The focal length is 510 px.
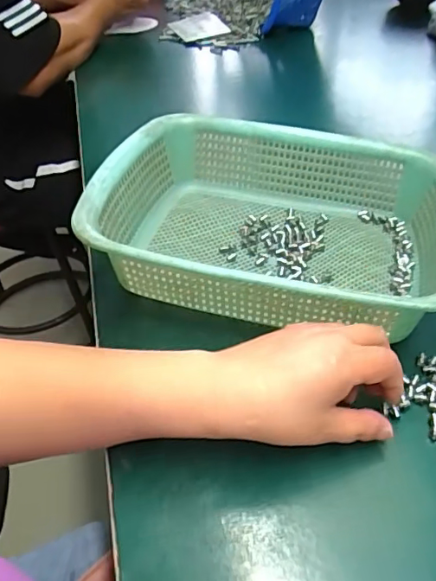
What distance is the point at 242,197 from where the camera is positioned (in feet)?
1.771

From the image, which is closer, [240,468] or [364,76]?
[240,468]

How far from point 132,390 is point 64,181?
764 millimetres

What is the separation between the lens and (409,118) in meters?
1.055

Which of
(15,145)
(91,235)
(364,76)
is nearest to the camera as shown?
(91,235)

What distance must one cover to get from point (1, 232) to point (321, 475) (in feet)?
3.141

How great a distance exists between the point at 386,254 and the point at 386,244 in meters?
0.017

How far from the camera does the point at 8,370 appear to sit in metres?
0.323

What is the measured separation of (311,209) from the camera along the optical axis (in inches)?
20.54

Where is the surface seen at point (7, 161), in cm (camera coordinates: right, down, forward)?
(-37.1, -23.0, 93.4)

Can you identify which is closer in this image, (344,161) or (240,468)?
(240,468)

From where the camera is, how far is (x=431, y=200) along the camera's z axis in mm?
457

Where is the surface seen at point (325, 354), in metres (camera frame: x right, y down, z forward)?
(0.063, 0.037, 0.300)

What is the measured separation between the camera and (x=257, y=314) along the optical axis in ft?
1.300

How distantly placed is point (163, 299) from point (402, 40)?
2.845 ft

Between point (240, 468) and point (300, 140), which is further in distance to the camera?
point (300, 140)

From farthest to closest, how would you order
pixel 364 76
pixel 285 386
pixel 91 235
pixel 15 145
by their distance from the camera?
pixel 364 76 → pixel 15 145 → pixel 91 235 → pixel 285 386

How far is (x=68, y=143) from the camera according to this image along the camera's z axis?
36.35 inches

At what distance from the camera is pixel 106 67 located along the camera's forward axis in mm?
905

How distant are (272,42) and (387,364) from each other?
2.759 feet

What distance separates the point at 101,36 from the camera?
1.014 meters

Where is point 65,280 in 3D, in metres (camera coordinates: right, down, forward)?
(-0.463, -0.032, 1.608)

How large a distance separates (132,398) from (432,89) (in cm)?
95.2
